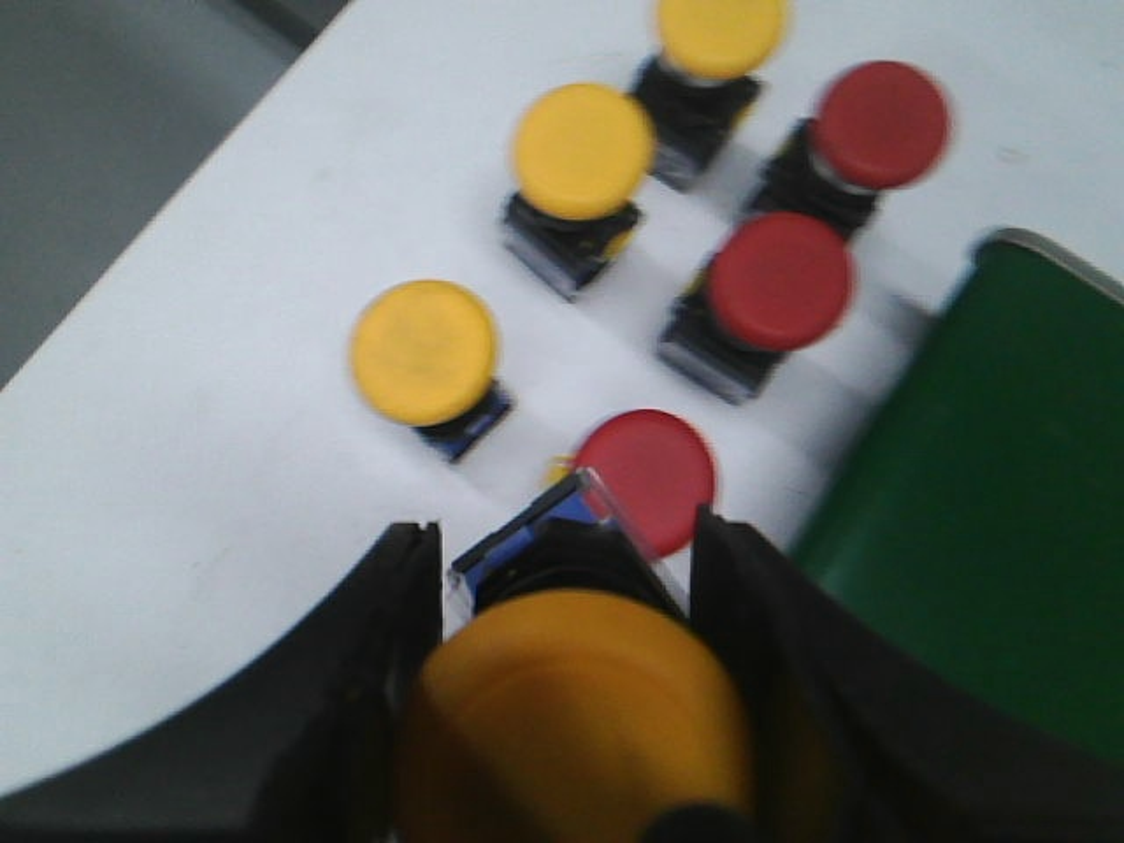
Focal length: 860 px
what depth is the red button at (880,130) at Approximately 23.4cm.
The yellow button at (583,139) width? Probably around 3.6cm.
Give me the width of the red button at (880,130), please. My estimate is 3.7cm.
Estimate how far from the lens the yellow button at (583,139) is. Approximately 22.9cm.
